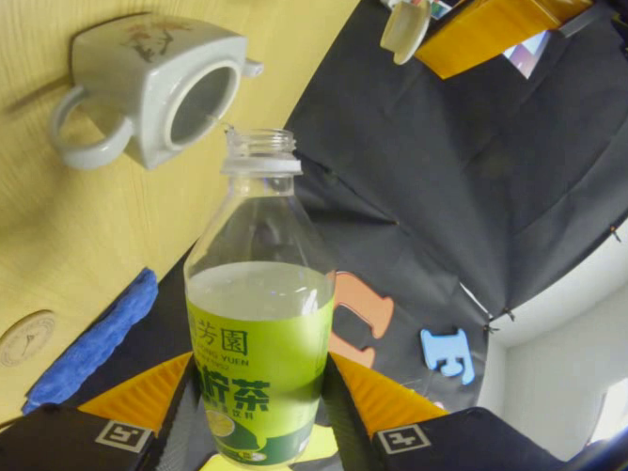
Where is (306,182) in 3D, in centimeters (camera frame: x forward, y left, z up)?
(97.4, 2.4, 19.5)

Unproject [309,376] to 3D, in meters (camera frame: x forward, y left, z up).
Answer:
(0.110, 0.000, -0.065)

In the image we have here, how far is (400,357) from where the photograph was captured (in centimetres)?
88.6

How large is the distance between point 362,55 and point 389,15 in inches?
8.81

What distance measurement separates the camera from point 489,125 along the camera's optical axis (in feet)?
3.542

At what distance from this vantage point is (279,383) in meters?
0.101

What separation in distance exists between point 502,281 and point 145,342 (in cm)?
148.7

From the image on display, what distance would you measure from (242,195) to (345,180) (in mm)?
918

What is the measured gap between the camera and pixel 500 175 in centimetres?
111.3

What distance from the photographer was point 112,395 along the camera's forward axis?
77mm

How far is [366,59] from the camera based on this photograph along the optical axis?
920 mm

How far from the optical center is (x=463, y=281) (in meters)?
1.304

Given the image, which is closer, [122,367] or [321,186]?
[122,367]

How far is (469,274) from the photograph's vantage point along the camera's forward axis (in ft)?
4.123

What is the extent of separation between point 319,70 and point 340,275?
75.0 cm

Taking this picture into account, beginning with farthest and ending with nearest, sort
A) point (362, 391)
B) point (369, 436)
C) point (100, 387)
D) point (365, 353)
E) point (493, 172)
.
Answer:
point (493, 172)
point (365, 353)
point (100, 387)
point (362, 391)
point (369, 436)

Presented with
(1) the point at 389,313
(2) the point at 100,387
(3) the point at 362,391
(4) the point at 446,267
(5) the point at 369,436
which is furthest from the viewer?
(4) the point at 446,267

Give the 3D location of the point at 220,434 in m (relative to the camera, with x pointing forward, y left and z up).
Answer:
(0.111, 0.040, -0.111)

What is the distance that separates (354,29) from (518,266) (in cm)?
133.7

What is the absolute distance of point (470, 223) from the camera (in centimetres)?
104.7

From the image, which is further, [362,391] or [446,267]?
[446,267]

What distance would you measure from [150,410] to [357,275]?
34.14 inches
